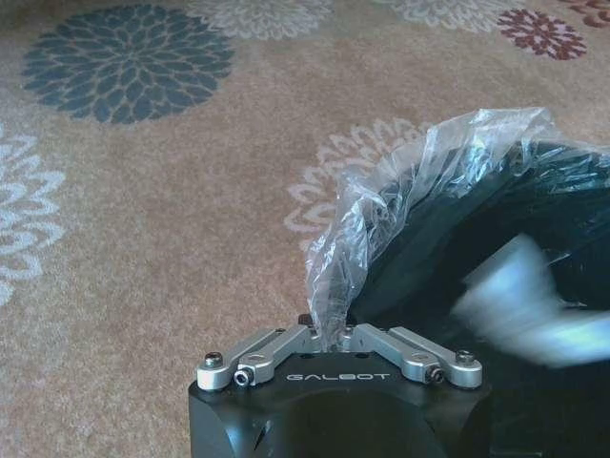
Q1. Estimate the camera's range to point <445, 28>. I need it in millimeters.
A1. 866 millimeters

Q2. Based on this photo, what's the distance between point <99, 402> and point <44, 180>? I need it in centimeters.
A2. 33.3 centimeters

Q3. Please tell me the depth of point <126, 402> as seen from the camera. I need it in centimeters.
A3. 39.7 centimeters

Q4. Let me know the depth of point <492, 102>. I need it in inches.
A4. 29.0 inches

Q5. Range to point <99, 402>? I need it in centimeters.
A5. 39.5 centimeters

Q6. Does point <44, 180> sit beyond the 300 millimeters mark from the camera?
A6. Yes

